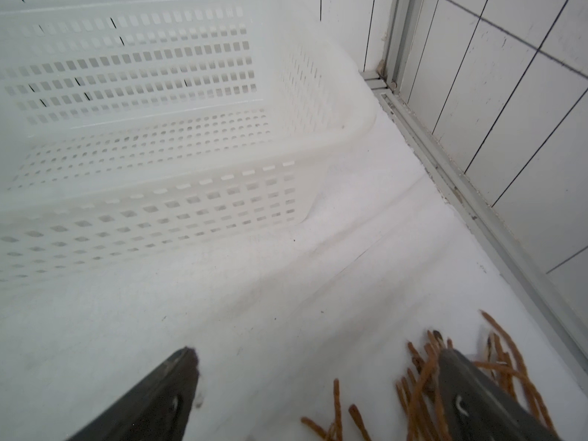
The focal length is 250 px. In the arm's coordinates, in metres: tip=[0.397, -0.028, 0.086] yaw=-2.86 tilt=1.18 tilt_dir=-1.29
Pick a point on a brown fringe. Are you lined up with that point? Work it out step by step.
Brown fringe: at (423, 376)
Where the gripper would land, going straight down: (320, 393)
Offset right in the image: about 0.061 m
Offset up in the image: about 0.007 m
Image right, in the arm's axes = (cos(yaw), sin(yaw)) = (cos(-2.86), sin(-2.86)) = (-0.961, -0.278)
Image up, in the arm's axes = (-sin(yaw), cos(yaw)) = (0.278, -0.961)
Move = offset right * image right + offset up * image up = 0.061 * (-0.961, -0.278) + 0.007 * (0.278, -0.961) = (-0.057, -0.024) m
New position = tip + move = (0.397, -0.028) + (-0.057, -0.024) = (0.340, -0.052) m
Distance to move = sqrt((-0.057)^2 + (-0.024)^2) = 0.062 m
Lined up (within 0.02 m)? 0.062 >= 0.02, so no
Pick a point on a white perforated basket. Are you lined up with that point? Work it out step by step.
White perforated basket: at (144, 213)
Where the gripper would land, going straight down: (320, 393)
Offset right in the image: about -0.106 m
Offset up in the image: about 0.074 m
Image right, in the arm's axes = (cos(yaw), sin(yaw)) = (cos(-2.86), sin(-2.86)) = (-0.961, -0.278)
Image up, in the arm's axes = (-sin(yaw), cos(yaw)) = (0.278, -0.961)
Move = offset right * image right + offset up * image up = -0.106 * (-0.961, -0.278) + 0.074 * (0.278, -0.961) = (0.122, -0.042) m
New position = tip + move = (0.397, -0.028) + (0.122, -0.042) = (0.519, -0.070) m
Distance to move = sqrt(0.122^2 + (-0.042)^2) = 0.129 m
Lined up (within 0.02 m)? 0.129 >= 0.02, so no
